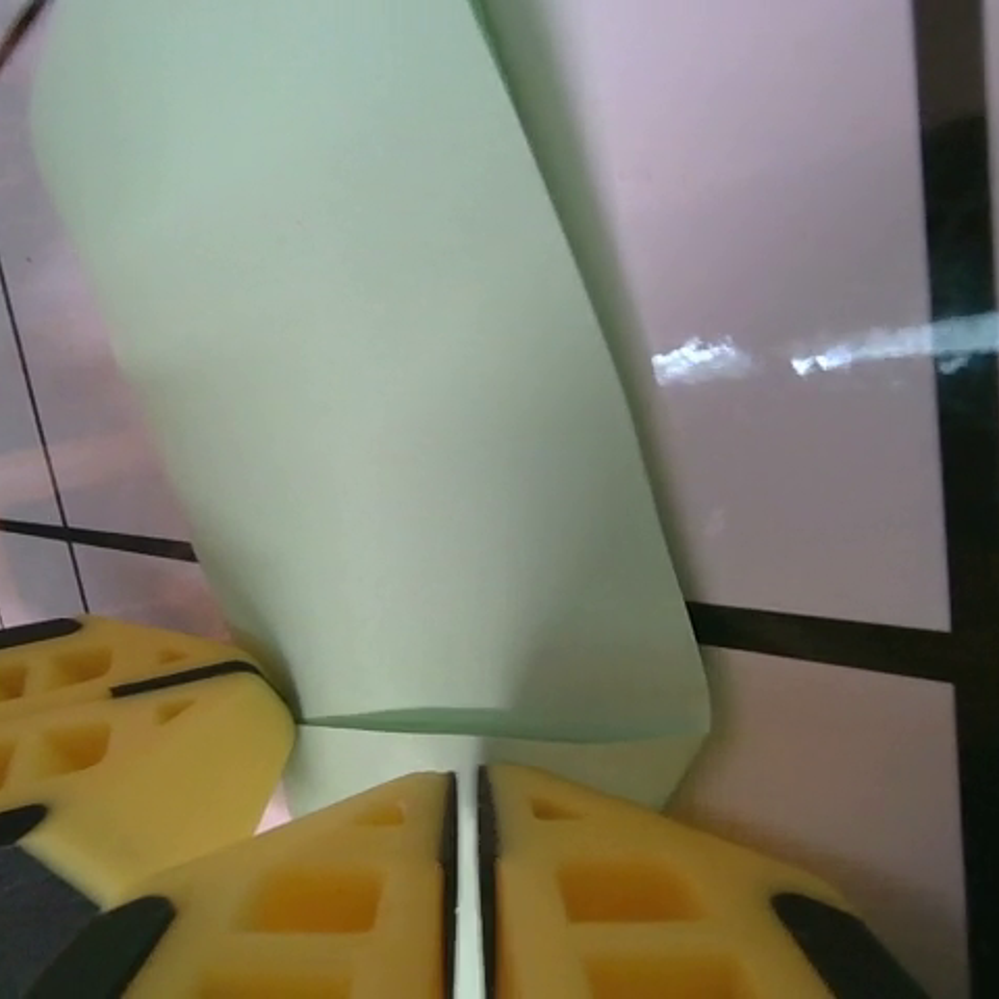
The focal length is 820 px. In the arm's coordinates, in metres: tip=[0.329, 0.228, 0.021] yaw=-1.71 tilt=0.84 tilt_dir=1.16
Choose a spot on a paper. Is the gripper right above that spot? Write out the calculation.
Paper: pixel (296, 186)
Where the gripper would land: (520, 781)
Gap right in the image: about -0.033 m
Gap up in the image: about 0.069 m
Image right, in the arm's axes = (cos(yaw), sin(yaw)) = (cos(-1.71), sin(-1.71)) = (-0.139, -0.990)
Image up, in the arm's axes = (-sin(yaw), cos(yaw)) = (0.990, -0.139)
Move = gap right * image right + gap up * image up = -0.033 * (-0.139, -0.990) + 0.069 * (0.990, -0.139) = (0.073, 0.023) m
New position = tip + move = (0.329, 0.228) + (0.073, 0.023) = (0.402, 0.251) m
Distance to move = sqrt(0.073^2 + 0.023^2) = 0.077 m
Lined up (within 0.02 m)? 0.077 >= 0.02, so no
